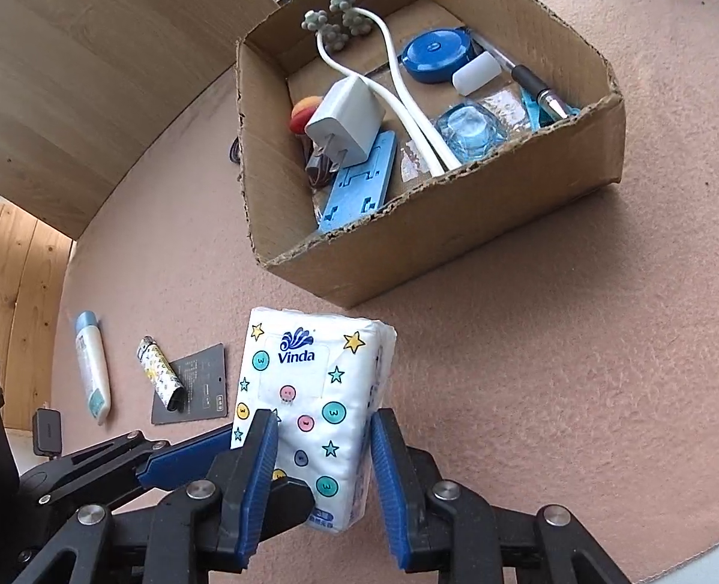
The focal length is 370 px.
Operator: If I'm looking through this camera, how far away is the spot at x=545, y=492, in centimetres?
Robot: 12.0 cm
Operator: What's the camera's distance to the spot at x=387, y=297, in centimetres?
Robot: 18.7 cm
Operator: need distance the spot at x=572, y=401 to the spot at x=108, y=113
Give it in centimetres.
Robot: 60.4 cm
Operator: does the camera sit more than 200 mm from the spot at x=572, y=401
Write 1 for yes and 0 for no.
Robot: 0
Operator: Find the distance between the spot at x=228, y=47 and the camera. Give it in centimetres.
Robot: 38.5 cm
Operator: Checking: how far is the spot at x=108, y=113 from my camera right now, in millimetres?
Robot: 400 mm
